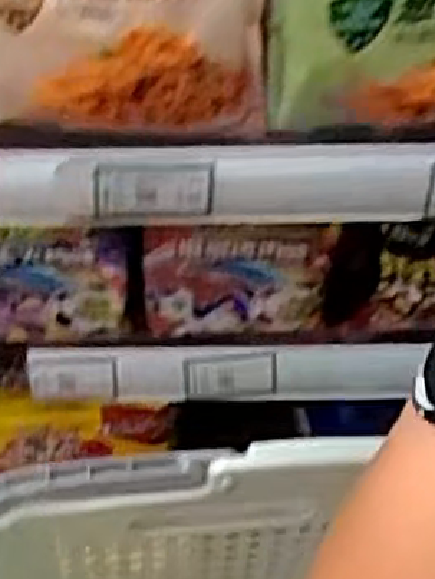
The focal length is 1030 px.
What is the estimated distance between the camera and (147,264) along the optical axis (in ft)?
2.087

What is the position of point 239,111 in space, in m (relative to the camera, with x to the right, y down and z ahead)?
(0.010, -0.089, 0.523)

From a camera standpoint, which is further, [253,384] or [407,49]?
[253,384]

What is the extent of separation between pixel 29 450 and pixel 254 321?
0.757ft

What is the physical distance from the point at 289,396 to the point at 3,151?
297 millimetres

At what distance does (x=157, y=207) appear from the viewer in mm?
547

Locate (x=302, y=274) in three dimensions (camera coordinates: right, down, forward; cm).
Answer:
(5.2, -0.9, 64.7)

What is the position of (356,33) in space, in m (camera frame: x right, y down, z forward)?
(0.063, -0.116, 0.485)

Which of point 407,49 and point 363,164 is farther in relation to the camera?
point 363,164

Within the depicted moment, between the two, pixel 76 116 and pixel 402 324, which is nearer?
pixel 76 116

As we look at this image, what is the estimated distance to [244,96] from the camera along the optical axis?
1.697 feet

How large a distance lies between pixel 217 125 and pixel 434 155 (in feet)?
0.378

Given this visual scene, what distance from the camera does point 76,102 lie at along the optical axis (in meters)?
0.501

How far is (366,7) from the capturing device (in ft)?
1.564

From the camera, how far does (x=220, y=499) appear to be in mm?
504

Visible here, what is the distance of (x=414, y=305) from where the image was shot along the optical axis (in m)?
0.676

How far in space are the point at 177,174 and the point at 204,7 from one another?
95mm

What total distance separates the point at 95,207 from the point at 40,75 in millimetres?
84

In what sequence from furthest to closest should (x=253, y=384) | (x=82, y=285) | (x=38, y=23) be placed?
1. (x=253, y=384)
2. (x=82, y=285)
3. (x=38, y=23)

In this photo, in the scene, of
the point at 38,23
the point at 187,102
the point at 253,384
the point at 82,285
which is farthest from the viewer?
the point at 253,384

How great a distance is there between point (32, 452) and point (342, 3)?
453 millimetres

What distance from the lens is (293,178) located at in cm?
54.8

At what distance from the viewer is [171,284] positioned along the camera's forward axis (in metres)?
0.650
